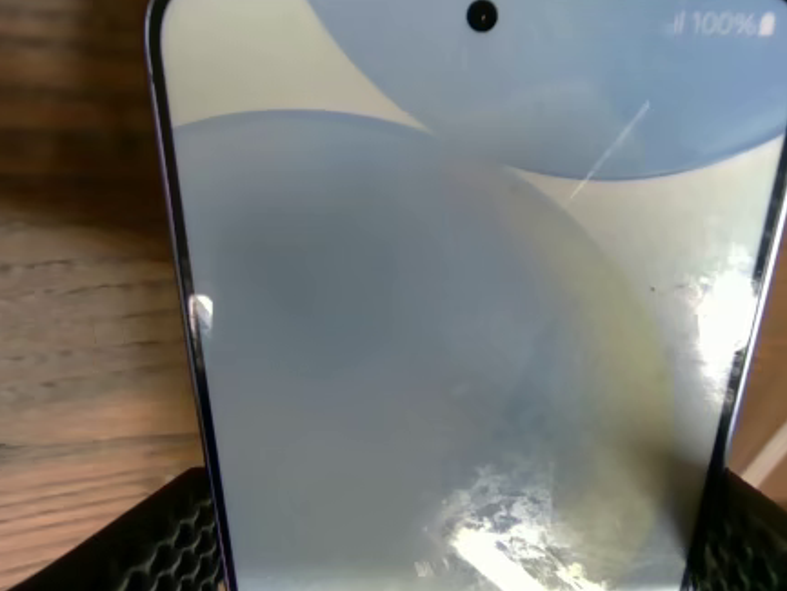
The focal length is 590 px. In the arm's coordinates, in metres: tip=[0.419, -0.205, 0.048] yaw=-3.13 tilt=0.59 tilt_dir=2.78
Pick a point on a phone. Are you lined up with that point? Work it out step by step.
Phone: at (480, 146)
Spot straight below the gripper: (437, 503)
Gap right in the image ≈ 0.011 m
Gap up in the image ≈ 0.055 m
Image right, in the arm's axes = (cos(yaw), sin(yaw)) = (cos(-3.13), sin(-3.13)) = (-1.000, -0.012)
Image up, in the arm's axes = (-sin(yaw), cos(yaw)) = (0.012, -1.000)
Move = gap right · image right + gap up · image up = 0.011 · (-1.000, -0.012) + 0.055 · (0.012, -1.000) = (-0.010, -0.055) m
Goal = tip + move = (0.419, -0.205) + (-0.010, -0.055) = (0.409, -0.260) m
Length of the move = √((-0.010)² + (-0.055)²) = 0.056 m
Lined up (within 0.02 m)? 0.056 ≥ 0.02, so no
